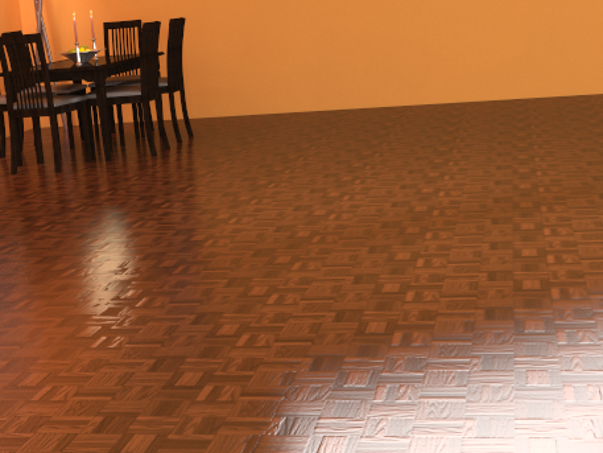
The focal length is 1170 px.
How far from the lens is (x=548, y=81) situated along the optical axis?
8.62m

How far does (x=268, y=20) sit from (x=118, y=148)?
1.89 m

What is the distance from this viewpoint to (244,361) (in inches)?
119

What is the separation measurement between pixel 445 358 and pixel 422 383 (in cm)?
19

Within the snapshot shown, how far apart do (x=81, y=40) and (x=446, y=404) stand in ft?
23.3

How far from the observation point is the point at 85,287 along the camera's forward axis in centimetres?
392

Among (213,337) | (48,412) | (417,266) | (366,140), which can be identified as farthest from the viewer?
(366,140)

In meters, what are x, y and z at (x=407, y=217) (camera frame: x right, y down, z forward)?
(0.42, -0.04, 4.70)

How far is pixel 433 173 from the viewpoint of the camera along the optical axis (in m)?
5.69

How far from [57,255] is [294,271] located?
1058 millimetres

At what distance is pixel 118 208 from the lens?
540 centimetres

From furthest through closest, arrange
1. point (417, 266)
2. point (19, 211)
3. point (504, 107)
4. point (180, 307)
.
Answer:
1. point (504, 107)
2. point (19, 211)
3. point (417, 266)
4. point (180, 307)

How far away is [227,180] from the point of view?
19.6 feet

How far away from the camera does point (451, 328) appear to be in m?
3.18

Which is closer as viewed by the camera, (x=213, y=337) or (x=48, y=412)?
(x=48, y=412)

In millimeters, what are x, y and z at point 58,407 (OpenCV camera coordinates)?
(-580, 432, 2759)

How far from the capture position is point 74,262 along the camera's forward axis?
4.32 m

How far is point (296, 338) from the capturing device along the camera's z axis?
125 inches

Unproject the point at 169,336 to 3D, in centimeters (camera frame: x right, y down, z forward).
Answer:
(-37, 31, 328)

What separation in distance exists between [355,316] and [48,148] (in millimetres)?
4994

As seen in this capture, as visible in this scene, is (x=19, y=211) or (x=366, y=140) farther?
(x=366, y=140)

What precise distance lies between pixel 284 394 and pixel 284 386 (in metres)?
0.06

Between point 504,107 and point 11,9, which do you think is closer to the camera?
point 504,107
